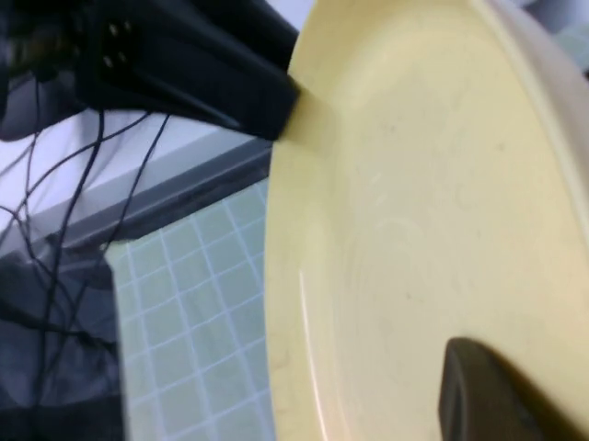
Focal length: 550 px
How far is it from the surface at (58, 119) over to the surface at (61, 57)? Reply in plain English.
=> Around 65 cm.
Determine whether the surface at (209, 347) is positioned farther from the camera than the surface at (96, 89).
=> yep
Depth estimate for the surface at (191, 61), please. Reply in plain English.
=> About 18 cm.
Depth of the surface at (172, 186) from the viewer? Reply in plain English.
=> About 70 cm from the camera.
